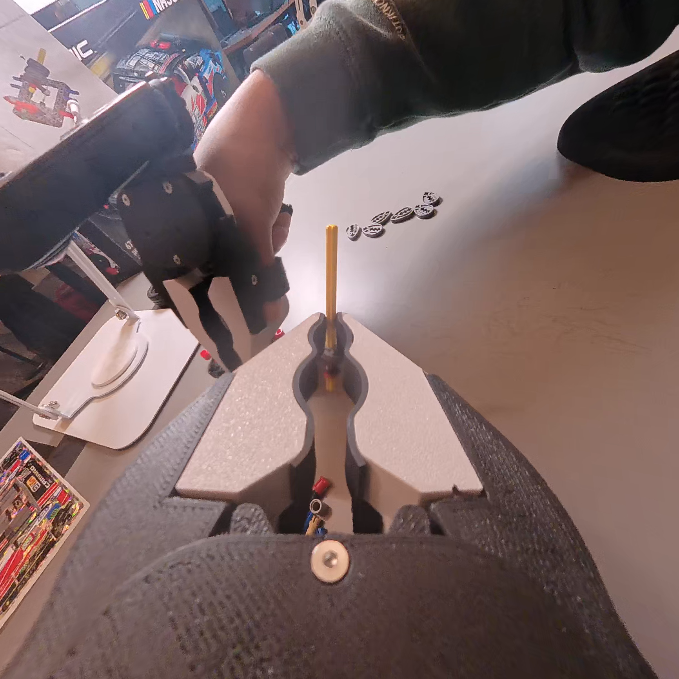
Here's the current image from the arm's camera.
| farthest of the long thin yellow axle rod @ <331, 270> and the point at <623, 245> | point at <623, 245> |
| measured depth of the point at <309, 83> (millimetres) | 189 |
| further back: the point at <88, 511> or the small red bush @ <330, 370> | point at <88, 511> |
| dist the long thin yellow axle rod @ <331, 270> to the small red bush @ <330, 370> (millimetres) | 87 |
| viewer distance to the point at <621, 321> (millimetres) | 180 |
